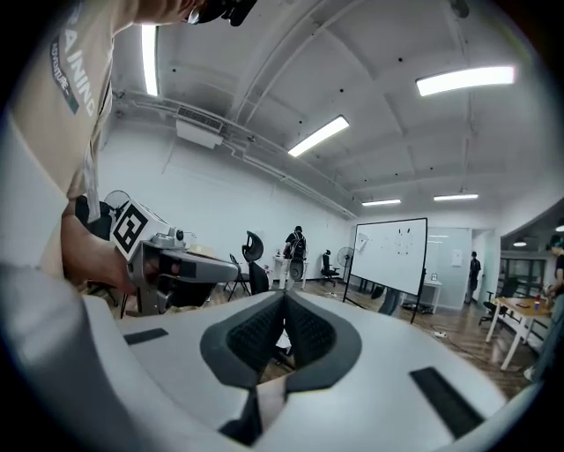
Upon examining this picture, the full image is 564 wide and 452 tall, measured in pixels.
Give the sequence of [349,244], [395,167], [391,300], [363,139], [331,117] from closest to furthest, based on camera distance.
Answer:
[391,300], [331,117], [363,139], [395,167], [349,244]

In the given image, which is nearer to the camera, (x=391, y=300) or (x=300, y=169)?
(x=391, y=300)

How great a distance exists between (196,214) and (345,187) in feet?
16.305

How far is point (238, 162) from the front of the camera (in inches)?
115.96

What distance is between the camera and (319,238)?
4461mm

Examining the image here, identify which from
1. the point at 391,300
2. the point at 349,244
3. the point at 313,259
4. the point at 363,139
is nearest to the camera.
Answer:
the point at 391,300

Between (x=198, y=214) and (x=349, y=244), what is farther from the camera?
(x=349, y=244)

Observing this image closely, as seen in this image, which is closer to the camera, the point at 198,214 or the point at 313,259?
the point at 198,214

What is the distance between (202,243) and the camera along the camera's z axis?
8.216 feet

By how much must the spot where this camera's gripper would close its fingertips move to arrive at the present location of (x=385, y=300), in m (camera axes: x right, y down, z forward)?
(1.608, 1.129, 1.570)

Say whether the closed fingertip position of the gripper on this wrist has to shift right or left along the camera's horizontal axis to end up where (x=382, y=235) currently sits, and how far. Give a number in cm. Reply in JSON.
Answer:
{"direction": "right", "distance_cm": 139.9}

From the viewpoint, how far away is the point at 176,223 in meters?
2.223

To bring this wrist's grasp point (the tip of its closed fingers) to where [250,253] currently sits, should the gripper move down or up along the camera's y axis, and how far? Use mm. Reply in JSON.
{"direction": "down", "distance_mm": 124}

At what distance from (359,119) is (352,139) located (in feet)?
1.835

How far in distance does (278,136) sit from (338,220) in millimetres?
3769

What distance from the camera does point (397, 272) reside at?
1.337 m

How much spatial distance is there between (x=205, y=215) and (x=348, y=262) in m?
4.930

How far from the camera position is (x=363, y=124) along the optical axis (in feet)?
6.713

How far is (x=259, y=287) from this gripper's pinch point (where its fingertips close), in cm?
78.2

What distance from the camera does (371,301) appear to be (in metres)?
2.904

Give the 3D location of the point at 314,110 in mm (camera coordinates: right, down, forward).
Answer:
(532, -2170, 1996)

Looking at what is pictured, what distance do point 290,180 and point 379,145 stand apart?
2.341 meters

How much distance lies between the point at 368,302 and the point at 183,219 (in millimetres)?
4730

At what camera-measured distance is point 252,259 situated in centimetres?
79.8

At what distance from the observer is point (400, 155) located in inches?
96.43

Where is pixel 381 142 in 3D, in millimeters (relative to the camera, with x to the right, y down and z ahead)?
(2150, -1900, 2320)

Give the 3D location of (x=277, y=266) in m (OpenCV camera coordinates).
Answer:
(-0.231, 1.062, 3.504)
